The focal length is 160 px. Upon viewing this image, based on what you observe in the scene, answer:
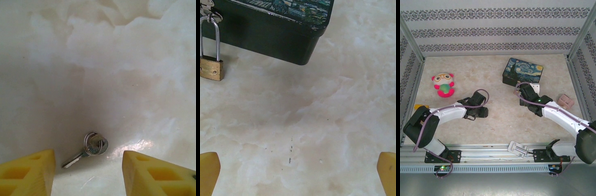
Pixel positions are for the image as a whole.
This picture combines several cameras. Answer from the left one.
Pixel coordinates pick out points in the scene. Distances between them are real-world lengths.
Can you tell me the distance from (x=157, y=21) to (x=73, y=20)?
5.9 centimetres

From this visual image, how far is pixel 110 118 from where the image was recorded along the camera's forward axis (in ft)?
0.362

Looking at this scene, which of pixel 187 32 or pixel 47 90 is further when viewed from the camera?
pixel 187 32

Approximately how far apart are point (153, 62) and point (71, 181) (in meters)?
0.100

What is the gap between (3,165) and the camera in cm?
6.7

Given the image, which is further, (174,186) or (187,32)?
(187,32)

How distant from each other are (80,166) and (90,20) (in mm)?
96

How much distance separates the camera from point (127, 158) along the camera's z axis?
8.5 cm

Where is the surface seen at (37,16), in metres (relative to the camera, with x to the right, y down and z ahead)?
(-0.035, -0.048, 0.091)

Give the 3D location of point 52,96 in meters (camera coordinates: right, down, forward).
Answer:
(-0.028, -0.001, 0.098)

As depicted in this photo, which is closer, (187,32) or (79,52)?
(79,52)

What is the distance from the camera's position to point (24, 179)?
0.191 feet

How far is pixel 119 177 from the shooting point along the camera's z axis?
117mm

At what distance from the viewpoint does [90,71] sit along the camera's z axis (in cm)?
10.3

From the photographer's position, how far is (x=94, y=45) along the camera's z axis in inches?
4.03

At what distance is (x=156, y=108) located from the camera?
0.120 meters

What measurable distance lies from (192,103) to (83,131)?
0.287 ft
